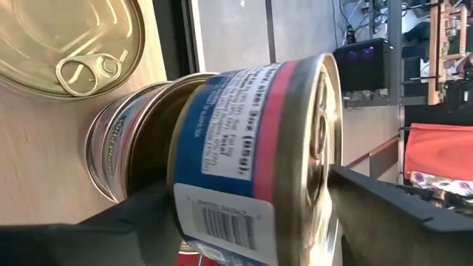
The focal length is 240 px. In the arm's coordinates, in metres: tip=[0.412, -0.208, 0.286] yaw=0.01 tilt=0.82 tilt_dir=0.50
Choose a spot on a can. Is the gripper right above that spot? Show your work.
Can: pixel (255, 151)
Spot straight below the gripper: (140, 151)
Offset right in the image ≈ -0.033 m (as if seen from straight overhead; perspective puts the point's pixel right of the landing spot)
Offset up in the image ≈ 0.013 m
Image right, in the arm's axes = (cos(yaw), sin(yaw)) = (cos(0.01), sin(0.01)) = (1.000, 0.010)
Image up, in the arm's axes = (-sin(yaw), cos(yaw)) = (-0.010, 1.000)
Move = offset right · image right + offset up · image up = -0.033 · (1.000, 0.010) + 0.013 · (-0.010, 1.000) = (-0.033, 0.013) m
Target = tip + move = (0.412, -0.208) + (-0.033, 0.013) = (0.379, -0.195) m
Length of the move = √((-0.033)² + 0.013²) = 0.035 m
Lined up (within 0.02 m)? 0.035 ≥ 0.02, so no
